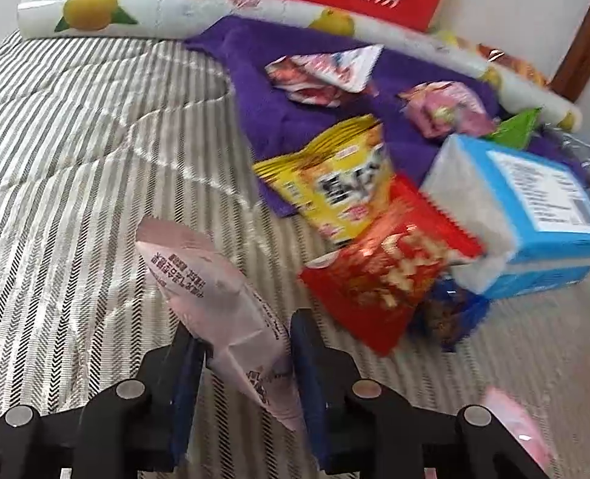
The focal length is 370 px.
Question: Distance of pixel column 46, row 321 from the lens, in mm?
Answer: About 127 mm.

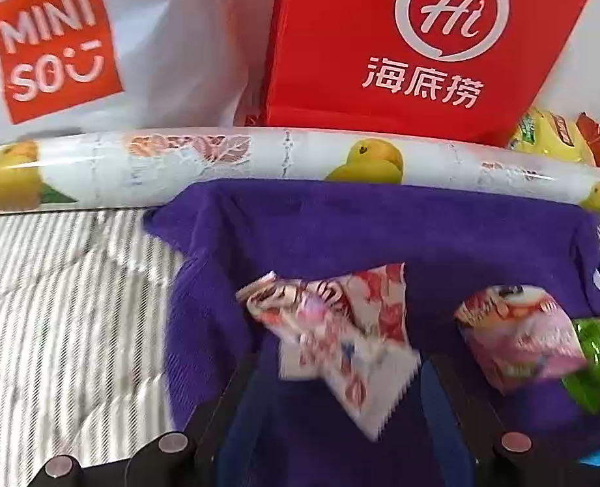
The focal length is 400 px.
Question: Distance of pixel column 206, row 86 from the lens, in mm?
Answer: About 261 mm.

